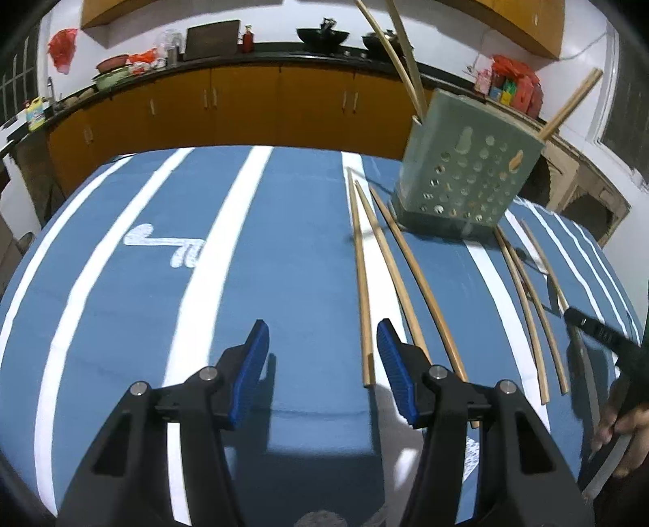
Which is further off, the point at [320, 403] or the point at [182, 114]?
the point at [182, 114]

Let me know the depth of the point at [147, 293].
approx. 16 cm

what depth is the point at [196, 281] at
approx. 17 cm

Which has more distance from the camera: the point at [508, 312] or the point at [201, 189]?
the point at [201, 189]

What depth does the camera see the point at [388, 179] at?
approx. 31 cm

